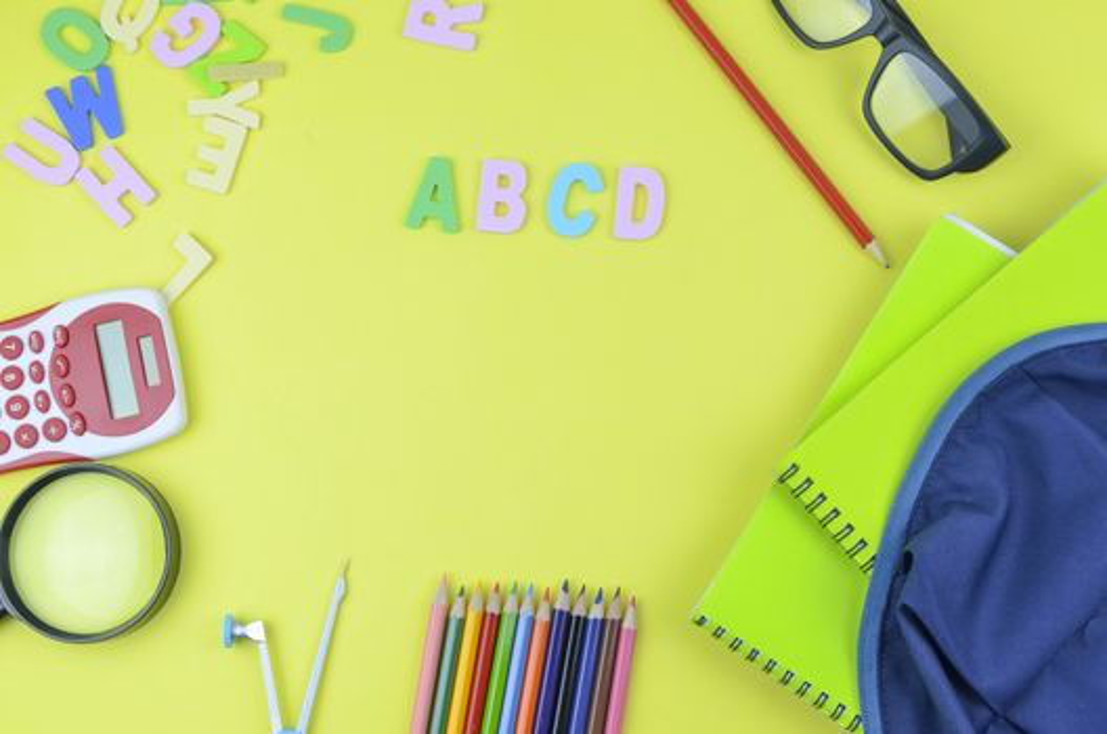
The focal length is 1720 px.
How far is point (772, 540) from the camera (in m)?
0.61
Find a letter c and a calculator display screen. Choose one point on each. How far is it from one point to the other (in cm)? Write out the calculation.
Letter c: pixel (562, 200), depth ≈ 64.4 cm
Calculator display screen: pixel (116, 370), depth ≈ 65.0 cm
Difference across the image ≈ 18.0 cm
Depth difference = 65.0 − 64.4 = 0.6 cm
Straight-line distance = √(difference across the image² + depth difference²) = √(18.0² + 0.6²) = 18.0 cm
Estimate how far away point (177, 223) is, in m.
0.66
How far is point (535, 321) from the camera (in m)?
0.64
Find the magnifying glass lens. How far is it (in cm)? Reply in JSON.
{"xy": [87, 554], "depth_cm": 63.4}
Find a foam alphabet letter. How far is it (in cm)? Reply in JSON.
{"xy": [89, 108], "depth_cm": 66.3}
